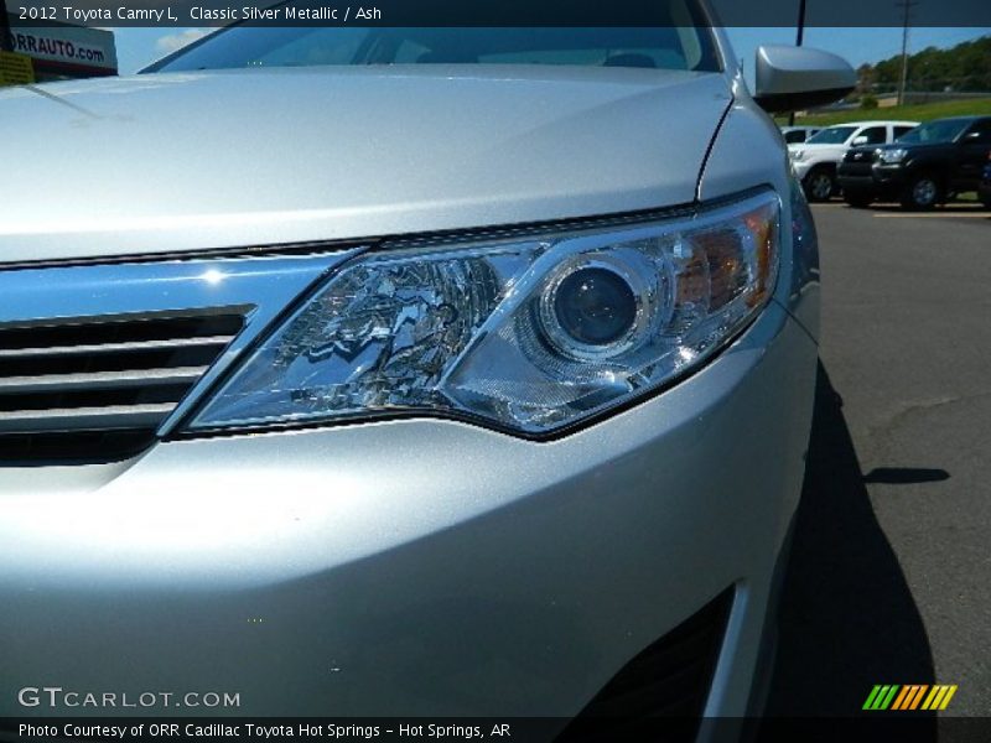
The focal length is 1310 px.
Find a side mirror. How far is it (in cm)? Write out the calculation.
Position in the image: (799, 78)
Opposite edges: (756, 78), (856, 77)
Size in the image = sqrt((856 - 756)**2 + (78 - 77)**2) = 100 px
True size ~ 18.4 cm
Distance from the camera = focal length * true size / size in the image = 1310 * 18.4 / 100 = 241.0 cm
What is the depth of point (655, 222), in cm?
148.1
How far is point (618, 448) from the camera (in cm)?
140.2
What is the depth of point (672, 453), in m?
1.407
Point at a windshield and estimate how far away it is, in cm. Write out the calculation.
Position in the image: (446, 46)
Opposite edges: (144, 71), (714, 46)
Size in the image = sqrt((714 - 144)**2 + (71 - 46)**2) = 571 px
True size ~ 99.9 cm
Distance from the camera = focal length * true size / size in the image = 1310 * 99.9 / 571 = 229.2 cm
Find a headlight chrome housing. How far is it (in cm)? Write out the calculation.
Position in the image: (513, 325)
Opposite edges: (191, 424), (776, 270)
Size in the image = sqrt((776 - 191)**2 + (424 - 270)**2) = 605 px
True size ~ 67.0 cm
Distance from the camera = focal length * true size / size in the image = 1310 * 67.0 / 605 = 145.1 cm
